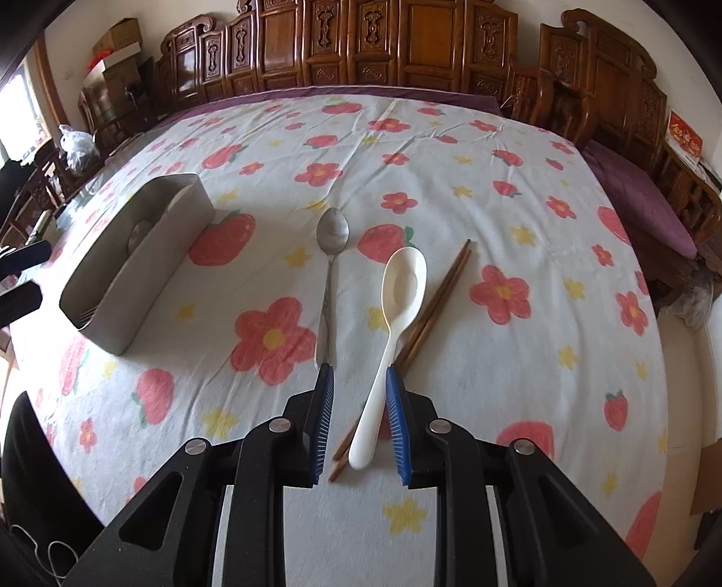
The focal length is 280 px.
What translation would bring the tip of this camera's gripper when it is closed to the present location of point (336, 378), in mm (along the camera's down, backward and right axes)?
(11, -48, -16)

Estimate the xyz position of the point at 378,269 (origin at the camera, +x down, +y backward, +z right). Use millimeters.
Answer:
(-29, -223, 15)

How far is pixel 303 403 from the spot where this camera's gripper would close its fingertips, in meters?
0.043

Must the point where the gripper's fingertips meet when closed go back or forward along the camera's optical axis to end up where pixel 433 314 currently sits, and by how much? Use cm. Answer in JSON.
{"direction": "forward", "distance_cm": 6.7}

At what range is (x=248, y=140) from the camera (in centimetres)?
39.7

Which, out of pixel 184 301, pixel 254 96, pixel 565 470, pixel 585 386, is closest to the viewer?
pixel 565 470

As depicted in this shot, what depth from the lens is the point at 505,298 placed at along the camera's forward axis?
202 mm

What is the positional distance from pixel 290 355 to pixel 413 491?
122mm

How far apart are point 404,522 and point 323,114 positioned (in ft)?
1.903

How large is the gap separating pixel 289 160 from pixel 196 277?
0.206 meters

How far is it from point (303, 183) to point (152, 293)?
8.09 inches

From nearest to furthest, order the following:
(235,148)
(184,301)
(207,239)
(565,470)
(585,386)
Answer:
(565,470), (585,386), (184,301), (207,239), (235,148)

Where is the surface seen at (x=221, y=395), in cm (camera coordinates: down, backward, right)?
(6.5, -17.3, -9.8)

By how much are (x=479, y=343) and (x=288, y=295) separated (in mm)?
148

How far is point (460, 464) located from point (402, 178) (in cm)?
29.9

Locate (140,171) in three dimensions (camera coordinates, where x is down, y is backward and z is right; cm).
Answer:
(-29.8, -42.2, -49.0)

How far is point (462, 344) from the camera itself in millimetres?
184

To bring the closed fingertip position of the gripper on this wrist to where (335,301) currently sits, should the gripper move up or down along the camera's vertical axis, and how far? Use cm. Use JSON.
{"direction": "up", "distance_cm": 3.9}

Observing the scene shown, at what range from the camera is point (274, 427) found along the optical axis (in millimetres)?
76

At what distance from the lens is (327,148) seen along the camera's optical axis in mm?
343

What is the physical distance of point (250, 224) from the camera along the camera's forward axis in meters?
0.266

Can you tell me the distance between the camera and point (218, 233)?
26.3 centimetres

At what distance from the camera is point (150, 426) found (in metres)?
0.158

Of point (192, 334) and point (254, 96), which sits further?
point (254, 96)

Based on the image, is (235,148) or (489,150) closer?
(489,150)

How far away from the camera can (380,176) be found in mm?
296

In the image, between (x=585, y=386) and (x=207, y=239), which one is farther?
(x=207, y=239)
